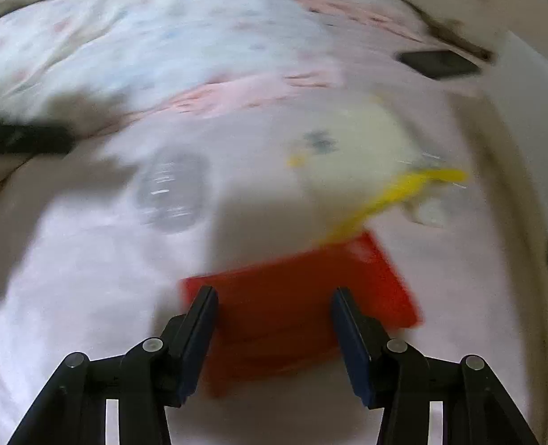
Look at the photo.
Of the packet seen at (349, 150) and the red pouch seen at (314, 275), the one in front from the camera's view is the red pouch.
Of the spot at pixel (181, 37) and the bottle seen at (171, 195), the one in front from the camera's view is the bottle seen at (171, 195).
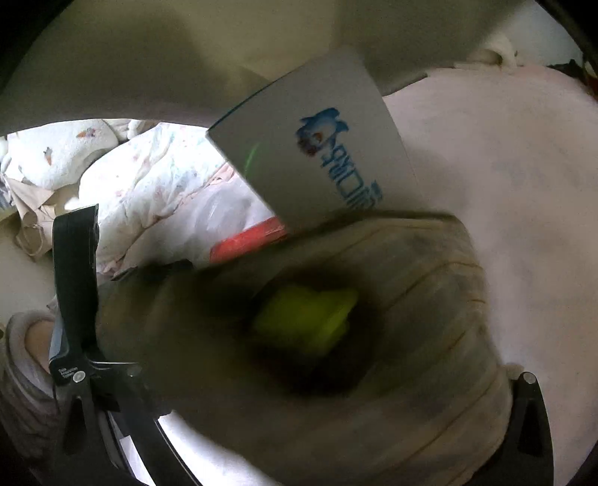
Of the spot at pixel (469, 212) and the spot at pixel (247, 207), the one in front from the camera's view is the spot at pixel (469, 212).
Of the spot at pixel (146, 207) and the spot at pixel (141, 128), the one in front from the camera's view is the spot at pixel (146, 207).
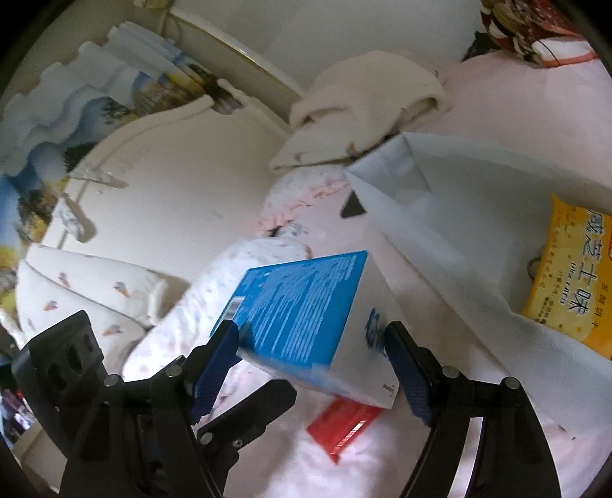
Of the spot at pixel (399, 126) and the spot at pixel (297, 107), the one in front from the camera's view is the spot at pixel (399, 126).
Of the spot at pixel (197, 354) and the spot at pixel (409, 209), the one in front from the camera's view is the spot at pixel (197, 354).
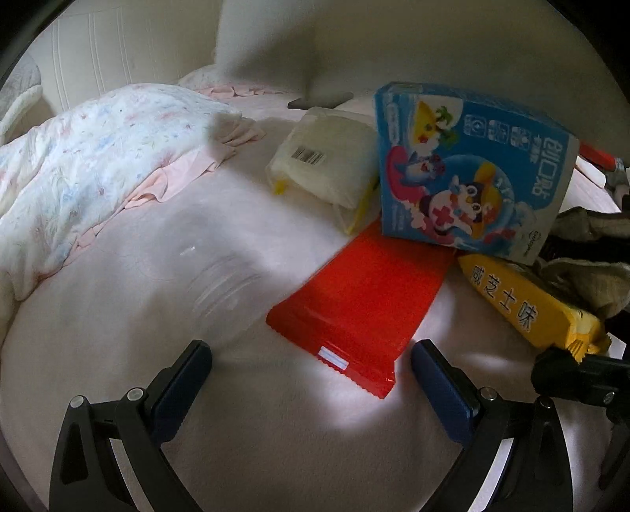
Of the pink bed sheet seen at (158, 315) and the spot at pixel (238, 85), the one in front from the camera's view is the pink bed sheet seen at (158, 315).
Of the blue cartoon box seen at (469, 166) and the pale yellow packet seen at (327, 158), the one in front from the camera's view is the blue cartoon box.
